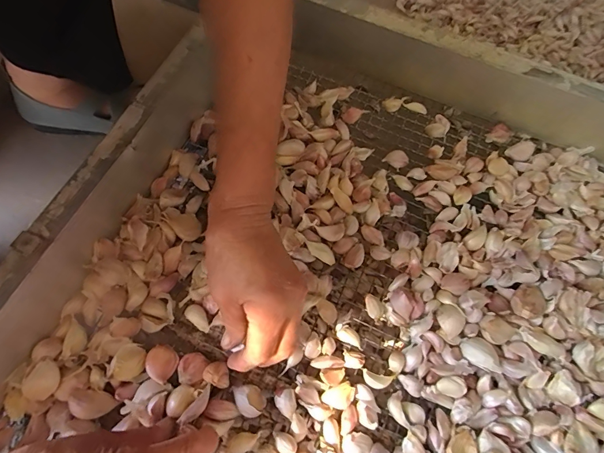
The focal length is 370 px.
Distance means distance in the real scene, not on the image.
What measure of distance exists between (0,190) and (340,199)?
1.370 feet

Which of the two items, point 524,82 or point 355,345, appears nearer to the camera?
point 355,345

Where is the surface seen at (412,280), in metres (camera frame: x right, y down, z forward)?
(0.115, 0.056, 0.382)

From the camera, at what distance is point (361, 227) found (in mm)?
389

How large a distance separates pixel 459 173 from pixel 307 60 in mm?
249

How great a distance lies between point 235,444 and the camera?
1.005 feet

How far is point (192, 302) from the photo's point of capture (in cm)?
35.2

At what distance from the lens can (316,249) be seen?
372mm

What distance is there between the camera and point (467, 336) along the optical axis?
1.168ft

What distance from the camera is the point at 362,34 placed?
0.41 metres

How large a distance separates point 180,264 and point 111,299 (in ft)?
0.22

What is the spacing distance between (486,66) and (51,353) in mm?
494

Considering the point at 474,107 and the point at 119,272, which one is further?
the point at 474,107

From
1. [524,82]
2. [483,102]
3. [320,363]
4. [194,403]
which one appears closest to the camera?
[194,403]

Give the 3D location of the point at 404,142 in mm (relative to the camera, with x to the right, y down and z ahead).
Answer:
(124, -102, 445)

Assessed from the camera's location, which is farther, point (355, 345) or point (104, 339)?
point (355, 345)

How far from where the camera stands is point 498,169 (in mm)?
424

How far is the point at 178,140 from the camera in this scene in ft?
1.32

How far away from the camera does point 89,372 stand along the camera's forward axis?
31.0 cm

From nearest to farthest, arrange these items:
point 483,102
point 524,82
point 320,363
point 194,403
point 194,403
point 320,363
point 524,82
point 483,102

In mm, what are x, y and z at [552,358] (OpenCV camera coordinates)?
(238, 125, 350)

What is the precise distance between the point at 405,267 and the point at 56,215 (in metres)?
0.32

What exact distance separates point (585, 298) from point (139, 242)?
43.0 cm
